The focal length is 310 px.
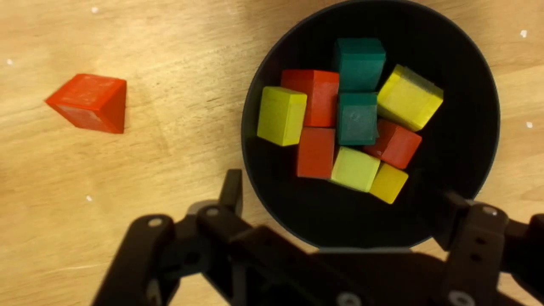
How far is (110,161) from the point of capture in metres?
0.274

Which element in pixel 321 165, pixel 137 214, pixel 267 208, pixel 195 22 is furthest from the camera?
pixel 137 214

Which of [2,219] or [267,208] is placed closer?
[267,208]

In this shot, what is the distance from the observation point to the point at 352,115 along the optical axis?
8.86 inches

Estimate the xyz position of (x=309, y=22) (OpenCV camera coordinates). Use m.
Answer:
(0.023, -0.086, 0.202)

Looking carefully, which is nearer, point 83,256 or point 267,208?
point 267,208

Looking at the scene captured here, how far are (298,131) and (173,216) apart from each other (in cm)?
14.3

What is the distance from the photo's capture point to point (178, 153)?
0.896 feet

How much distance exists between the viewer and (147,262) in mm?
87

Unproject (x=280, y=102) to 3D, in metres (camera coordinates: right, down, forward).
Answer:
(0.005, -0.036, 0.215)

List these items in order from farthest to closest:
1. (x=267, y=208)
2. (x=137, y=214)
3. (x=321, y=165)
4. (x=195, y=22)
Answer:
(x=137, y=214), (x=195, y=22), (x=321, y=165), (x=267, y=208)

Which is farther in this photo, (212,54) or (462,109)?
(212,54)

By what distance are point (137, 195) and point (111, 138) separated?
0.055m

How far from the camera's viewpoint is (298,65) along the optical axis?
247mm

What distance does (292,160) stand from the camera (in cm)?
26.9

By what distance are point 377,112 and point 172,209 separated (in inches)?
7.70

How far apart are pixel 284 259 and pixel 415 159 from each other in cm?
21.8

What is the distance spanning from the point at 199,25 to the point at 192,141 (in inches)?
3.77

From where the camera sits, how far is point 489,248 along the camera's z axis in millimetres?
88

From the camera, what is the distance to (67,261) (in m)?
0.291

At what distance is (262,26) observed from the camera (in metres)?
0.255

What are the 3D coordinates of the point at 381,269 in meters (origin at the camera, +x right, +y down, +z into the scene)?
(0.030, 0.032, 0.088)

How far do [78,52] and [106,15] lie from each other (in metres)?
0.039
